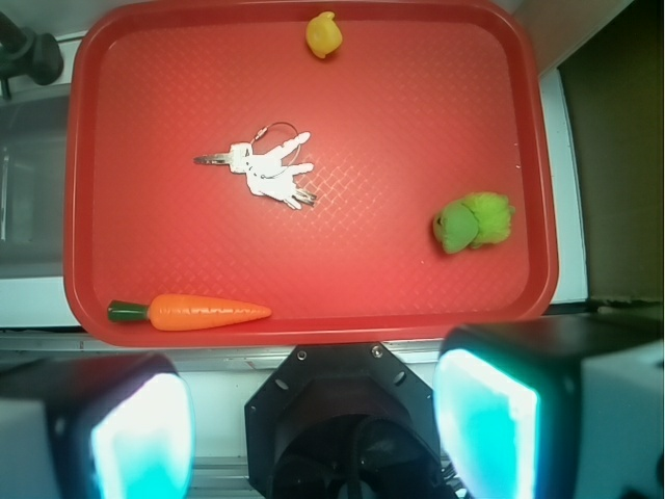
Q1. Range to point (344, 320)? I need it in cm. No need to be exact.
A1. approximately 28 cm

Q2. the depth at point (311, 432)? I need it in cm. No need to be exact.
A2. approximately 19 cm

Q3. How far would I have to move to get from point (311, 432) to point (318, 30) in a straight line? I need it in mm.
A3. approximately 299 mm

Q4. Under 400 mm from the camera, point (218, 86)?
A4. yep

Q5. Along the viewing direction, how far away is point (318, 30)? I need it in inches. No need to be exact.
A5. approximately 11 in

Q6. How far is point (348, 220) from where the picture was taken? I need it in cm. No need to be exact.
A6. approximately 29 cm

